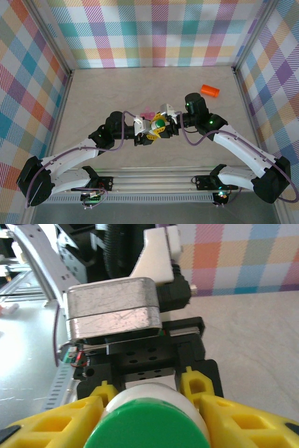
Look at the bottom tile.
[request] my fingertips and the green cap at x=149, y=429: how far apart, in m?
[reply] 0.035 meters
